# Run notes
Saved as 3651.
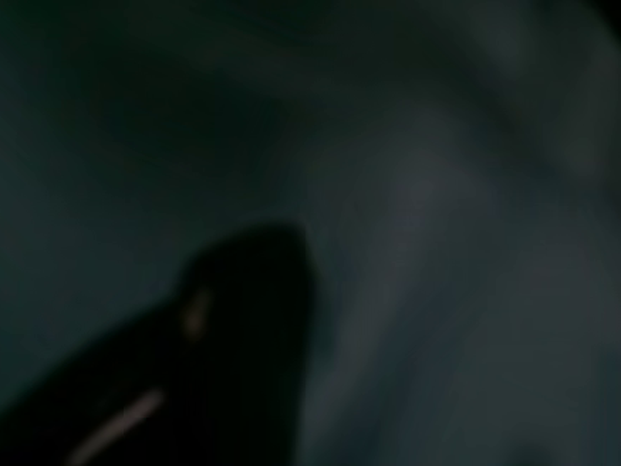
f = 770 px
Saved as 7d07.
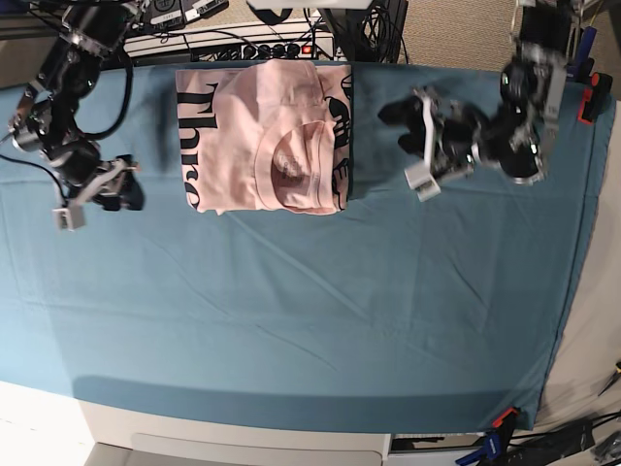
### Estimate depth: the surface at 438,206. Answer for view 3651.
115 mm

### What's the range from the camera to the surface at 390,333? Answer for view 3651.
115 mm

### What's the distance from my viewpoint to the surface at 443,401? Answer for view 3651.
118 mm

